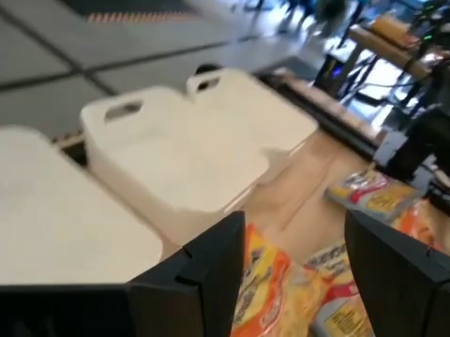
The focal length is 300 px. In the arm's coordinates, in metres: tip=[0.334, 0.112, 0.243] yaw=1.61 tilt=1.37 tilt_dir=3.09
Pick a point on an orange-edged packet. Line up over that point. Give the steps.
Orange-edged packet: at (265, 280)
Where the gripper would land: below the picture
Gap right in the picture ≈ 0.062 m
Gap up in the picture ≈ 0.115 m
Picture right, in the arm's axes = (cos(yaw), sin(yaw)) = (cos(1.61), sin(1.61)) = (-0.039, 0.999)
Picture up, in the arm's axes = (-sin(yaw), cos(yaw)) = (-0.999, -0.039)
Move = gap right · picture right + gap up · picture up = 0.062 · (-0.039, 0.999) + 0.115 · (-0.999, -0.039) = (-0.117, 0.057) m
Goal = tip + move = (0.334, 0.112) + (-0.117, 0.057) = (0.217, 0.169) m
Distance to move = √((-0.117)² + 0.057²) = 0.130 m
Lined up before the move (within 0.02 m)? 0.130 ≥ 0.02, so no
